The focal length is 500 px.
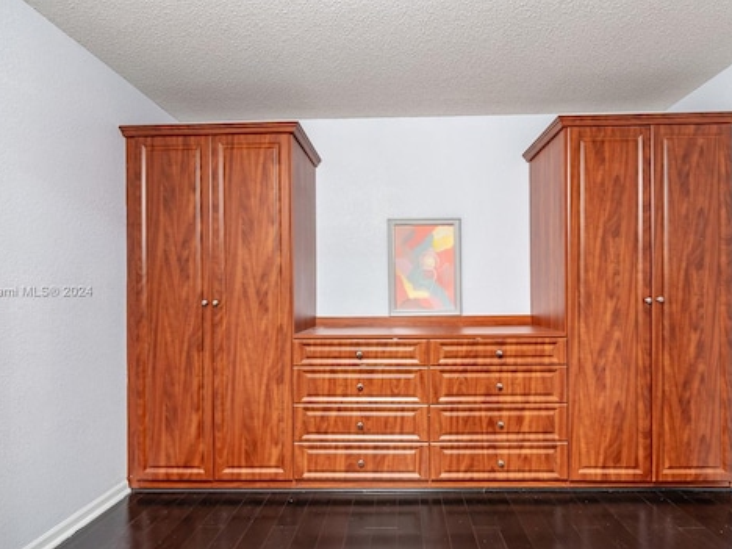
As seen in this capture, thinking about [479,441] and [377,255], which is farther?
[377,255]

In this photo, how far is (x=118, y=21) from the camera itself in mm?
2400

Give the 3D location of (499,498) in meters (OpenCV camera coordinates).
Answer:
(0.74, 1.24, 2.71)

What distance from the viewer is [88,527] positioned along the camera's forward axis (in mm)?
2526

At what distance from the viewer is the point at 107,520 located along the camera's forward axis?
8.56 feet

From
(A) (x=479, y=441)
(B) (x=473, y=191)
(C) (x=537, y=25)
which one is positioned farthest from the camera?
(B) (x=473, y=191)

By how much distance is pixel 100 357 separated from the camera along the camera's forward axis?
2.74 metres

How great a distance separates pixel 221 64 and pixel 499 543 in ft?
9.10

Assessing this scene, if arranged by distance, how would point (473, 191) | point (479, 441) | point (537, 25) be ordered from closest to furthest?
point (537, 25) < point (479, 441) < point (473, 191)

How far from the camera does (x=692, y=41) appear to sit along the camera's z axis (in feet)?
8.17

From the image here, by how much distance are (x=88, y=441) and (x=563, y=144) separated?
2990 mm

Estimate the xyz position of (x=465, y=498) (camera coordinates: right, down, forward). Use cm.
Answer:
(56, 125, 273)

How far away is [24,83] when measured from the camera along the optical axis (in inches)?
90.1

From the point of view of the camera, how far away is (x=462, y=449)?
2793 mm

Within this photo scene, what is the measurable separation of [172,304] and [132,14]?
1.45 metres

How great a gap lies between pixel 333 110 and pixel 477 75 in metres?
1.01

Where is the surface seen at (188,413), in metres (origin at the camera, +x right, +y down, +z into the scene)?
(-1.00, 0.79, 2.89)

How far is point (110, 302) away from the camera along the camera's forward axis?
2.84 metres

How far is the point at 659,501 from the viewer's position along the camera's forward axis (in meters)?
2.60

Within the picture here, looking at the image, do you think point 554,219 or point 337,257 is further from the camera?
point 337,257

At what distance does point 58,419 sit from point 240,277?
1098 millimetres

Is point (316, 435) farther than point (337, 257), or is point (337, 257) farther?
point (337, 257)

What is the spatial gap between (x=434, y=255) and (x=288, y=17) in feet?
5.77
